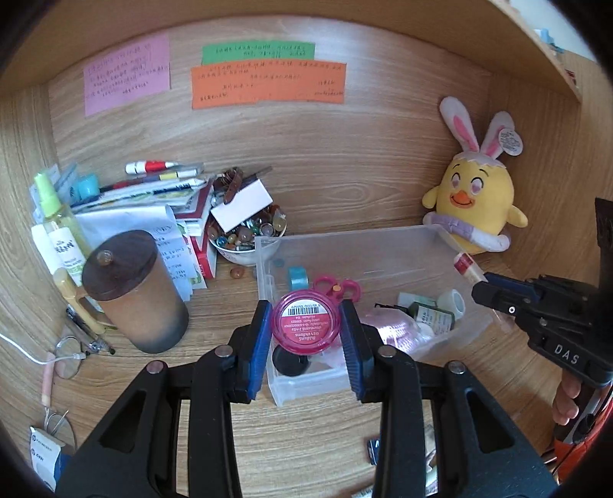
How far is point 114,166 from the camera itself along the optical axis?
0.250 meters

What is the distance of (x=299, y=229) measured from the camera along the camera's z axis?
0.403m

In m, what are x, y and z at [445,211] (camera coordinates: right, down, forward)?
(0.237, -0.061, 0.348)

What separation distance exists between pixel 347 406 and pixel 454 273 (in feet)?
0.723

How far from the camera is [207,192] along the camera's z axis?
0.266 metres

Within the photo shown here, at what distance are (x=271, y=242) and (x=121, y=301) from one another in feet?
0.548

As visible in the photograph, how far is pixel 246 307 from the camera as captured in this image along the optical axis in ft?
0.906

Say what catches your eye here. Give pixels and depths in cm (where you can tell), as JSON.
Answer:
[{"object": "clear plastic bin", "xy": [383, 245]}, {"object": "round pink tin", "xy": [305, 326], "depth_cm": 11.3}, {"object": "brown lidded mug", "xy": [134, 295], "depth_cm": 15.8}, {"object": "black round lid", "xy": [289, 362], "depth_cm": 14.2}, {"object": "wooden desk", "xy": [274, 444], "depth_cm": 15.4}, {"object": "dark green bottle", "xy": [429, 312], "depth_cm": 22.0}]

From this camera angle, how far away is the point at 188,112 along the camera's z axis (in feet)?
0.810

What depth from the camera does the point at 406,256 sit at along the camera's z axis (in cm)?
32.5

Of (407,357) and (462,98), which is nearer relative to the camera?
(407,357)

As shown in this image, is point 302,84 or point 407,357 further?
point 302,84

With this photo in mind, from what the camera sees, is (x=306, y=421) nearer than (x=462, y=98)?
Yes

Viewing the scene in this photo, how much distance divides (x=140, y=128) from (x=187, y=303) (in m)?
0.252

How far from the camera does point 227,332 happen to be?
0.246m

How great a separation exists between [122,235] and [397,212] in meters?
0.449

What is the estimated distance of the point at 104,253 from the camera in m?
0.150

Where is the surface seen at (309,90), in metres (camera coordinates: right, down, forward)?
(0.004, -0.214, 0.268)
